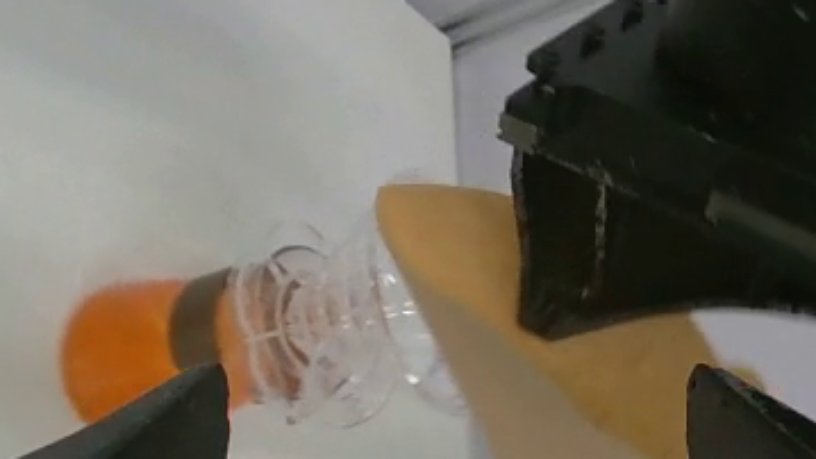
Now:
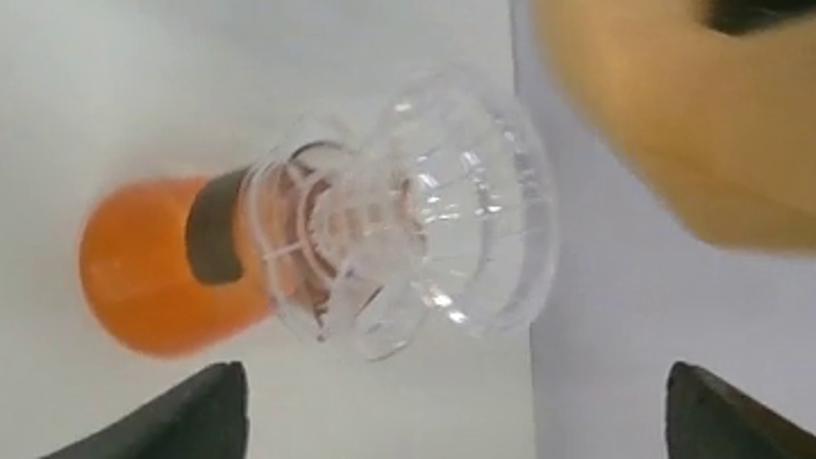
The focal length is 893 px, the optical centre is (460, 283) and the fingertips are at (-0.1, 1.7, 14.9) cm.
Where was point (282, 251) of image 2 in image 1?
[262, 336]
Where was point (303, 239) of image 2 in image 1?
[280, 329]
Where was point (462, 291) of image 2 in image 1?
[426, 374]
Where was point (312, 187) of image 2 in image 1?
[288, 285]
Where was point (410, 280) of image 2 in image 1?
[377, 364]
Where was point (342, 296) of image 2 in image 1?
[313, 381]
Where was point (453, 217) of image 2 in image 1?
[413, 313]
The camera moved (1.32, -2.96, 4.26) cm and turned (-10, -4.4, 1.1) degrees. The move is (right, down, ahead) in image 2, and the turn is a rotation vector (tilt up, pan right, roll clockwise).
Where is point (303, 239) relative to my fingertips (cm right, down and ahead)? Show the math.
Same point in image 1: (280, 329)
Lens distortion: small
With the camera's turn undone = (280, 329) rotated by (10, 4.4, -1.1) degrees = (349, 176)
Disparity in y = 176 - 239 = -63 px
Pixels from centre = 176 - 283 = -107 px
Depth = (focal length · move down - pixels from centre · move ahead) / disparity = (893 · (-2.96) - (-107) · 4.26) / (-63) = (-2643.28 - (-455.82)) / (-63) = -2187.46 / (-63) = 34.7 cm
Right of the camera = (x - centre x) · depth / focal length = (303 - 460) · 34.7 / 893 = -6.1 cm
Down from the camera = (y - centre y) · depth / focal length = (239 - 283) · 34.7 / 893 = -1.7 cm
From the fingertips = (right, down, depth) - fingertips = (-6.1, -1.7, 34.7) - (-0.1, 1.7, 14.9) = (-6.0, -3.4, 19.8) cm
Would closing now pinch that exact spot? no
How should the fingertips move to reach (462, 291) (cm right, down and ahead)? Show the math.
Same point in image 1: (426, 374)
Lens distortion: small
With the camera's turn undone = (426, 374) rotated by (10, 4.4, -1.1) degrees = (495, 218)
Disparity in y = 218 - 291 = -73 px
Pixels from centre = 218 - 283 = -65 px
Depth = (focal length · move down - pixels from centre · move ahead) / disparity = (893 · (-2.96) - (-65) · 4.26) / (-73) = (-2643.28 - (-276.9)) / (-73) = -2366.38 / (-73) = 32.4 cm
Right of the camera = (x - centre x) · depth / focal length = (462 - 460) · 32.4 / 893 = 0.1 cm
Down from the camera = (y - centre y) · depth / focal length = (291 - 283) · 32.4 / 893 = 0.3 cm
From the fingertips = (right, down, depth) - fingertips = (0.1, 0.3, 32.4) - (-0.1, 1.7, 14.9) = (0.2, -1.4, 17.5) cm
Would closing now pinch that exact spot? no
